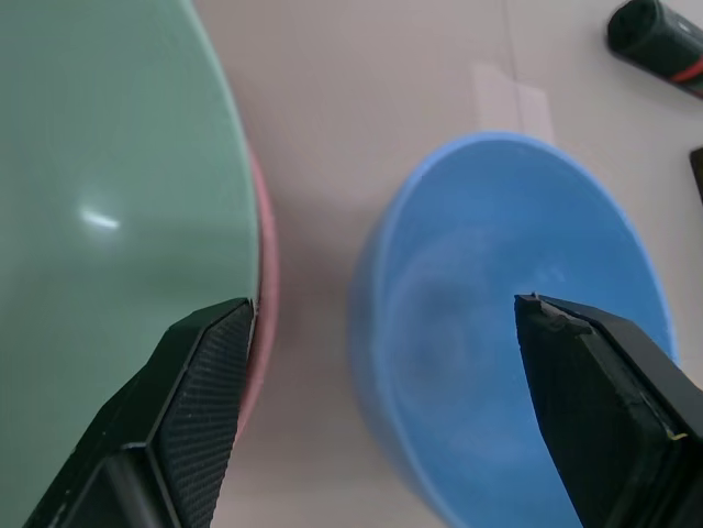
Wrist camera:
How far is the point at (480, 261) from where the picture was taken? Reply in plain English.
I'd estimate 7.3 inches.
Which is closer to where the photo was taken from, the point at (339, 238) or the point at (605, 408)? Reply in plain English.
I'd say the point at (605, 408).
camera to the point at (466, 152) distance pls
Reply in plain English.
The camera is 5.8 inches from the point at (466, 152).
